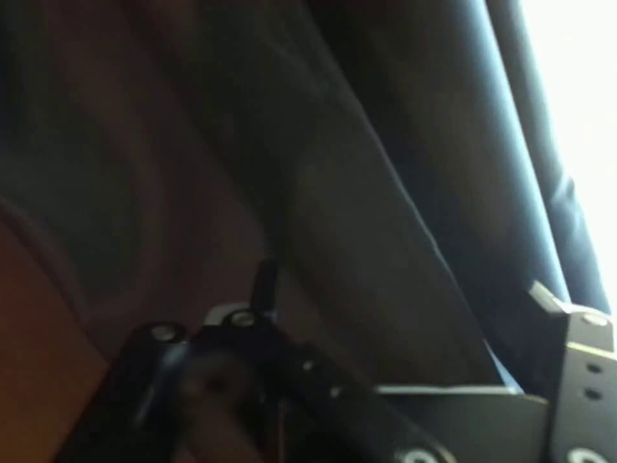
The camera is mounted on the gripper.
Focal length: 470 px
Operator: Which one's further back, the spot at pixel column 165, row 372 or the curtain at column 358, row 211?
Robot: the curtain at column 358, row 211
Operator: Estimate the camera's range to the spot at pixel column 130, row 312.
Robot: 19.1 cm
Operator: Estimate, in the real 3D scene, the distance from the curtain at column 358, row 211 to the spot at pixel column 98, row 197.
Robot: 10.1 cm
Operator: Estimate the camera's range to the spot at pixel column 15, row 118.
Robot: 16.7 cm
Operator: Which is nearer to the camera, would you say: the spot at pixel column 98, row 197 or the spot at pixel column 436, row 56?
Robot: the spot at pixel column 436, row 56
